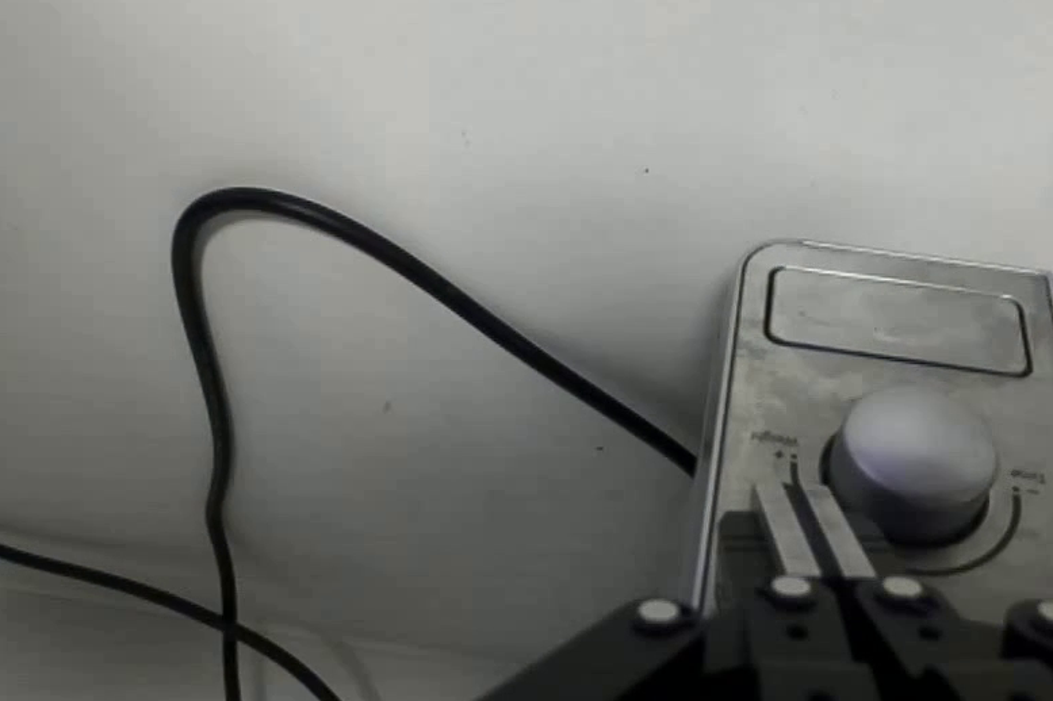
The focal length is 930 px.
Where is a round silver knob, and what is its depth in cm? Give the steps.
Location: (918, 456)
Opposite edges: (848, 413), (982, 513)
Span in the image = √((982 − 848)² + (513 − 413)²) = 167 px
Real span ≈ 3.2 cm
Depth = focal length × real span ÷ span in the image = 930 × 3.2 ÷ 167 = 17.8 cm
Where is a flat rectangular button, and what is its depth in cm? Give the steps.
Location: (896, 320)
Opposite edges: (766, 302), (1026, 338)
Span in the image = √((1026 − 766)² + (338 − 302)²) = 262 px
Real span ≈ 6.1 cm
Depth = focal length × real span ÷ span in the image = 930 × 6.1 ÷ 262 = 21.7 cm
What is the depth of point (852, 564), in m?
0.14
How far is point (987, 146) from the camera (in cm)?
22.5
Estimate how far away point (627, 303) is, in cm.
28.3
